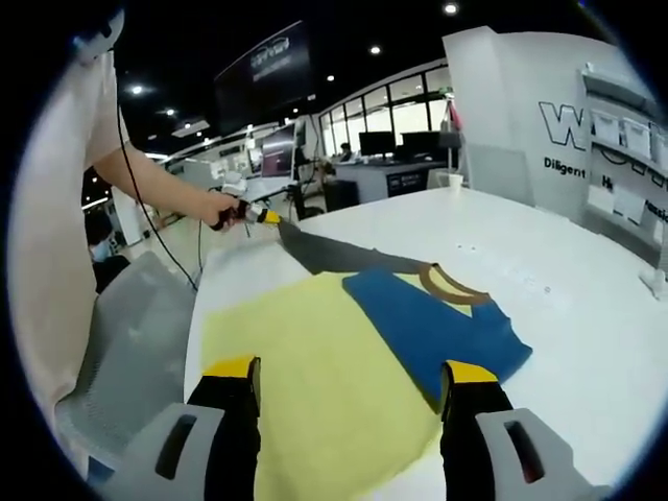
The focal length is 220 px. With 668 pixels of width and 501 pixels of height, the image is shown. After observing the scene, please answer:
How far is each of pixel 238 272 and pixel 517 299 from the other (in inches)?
23.22

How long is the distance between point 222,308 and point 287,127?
71.9 centimetres

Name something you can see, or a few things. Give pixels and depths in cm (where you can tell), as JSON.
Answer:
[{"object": "grey sleeve", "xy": [329, 251], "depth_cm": 52.3}, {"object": "garment", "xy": [418, 313], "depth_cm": 30.3}, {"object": "tabletop", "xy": [543, 271]}]

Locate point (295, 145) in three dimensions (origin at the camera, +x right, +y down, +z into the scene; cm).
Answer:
(-18.9, -43.3, 72.6)

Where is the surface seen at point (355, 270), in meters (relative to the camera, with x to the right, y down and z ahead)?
(0.017, 0.017, 0.429)

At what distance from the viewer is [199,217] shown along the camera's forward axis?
417 millimetres

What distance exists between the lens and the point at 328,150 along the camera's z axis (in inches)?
219.08

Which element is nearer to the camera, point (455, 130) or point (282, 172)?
point (282, 172)

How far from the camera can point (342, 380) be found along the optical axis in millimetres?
229

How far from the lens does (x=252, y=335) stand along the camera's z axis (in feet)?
1.015

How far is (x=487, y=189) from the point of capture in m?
0.954

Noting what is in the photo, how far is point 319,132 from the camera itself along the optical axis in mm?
5427

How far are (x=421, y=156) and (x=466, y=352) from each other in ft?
9.277

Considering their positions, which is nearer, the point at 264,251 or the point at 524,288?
the point at 524,288

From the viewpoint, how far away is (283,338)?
29.8 centimetres

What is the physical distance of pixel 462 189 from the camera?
955 millimetres

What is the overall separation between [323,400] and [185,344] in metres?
0.290

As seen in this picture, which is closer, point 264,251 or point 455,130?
point 264,251
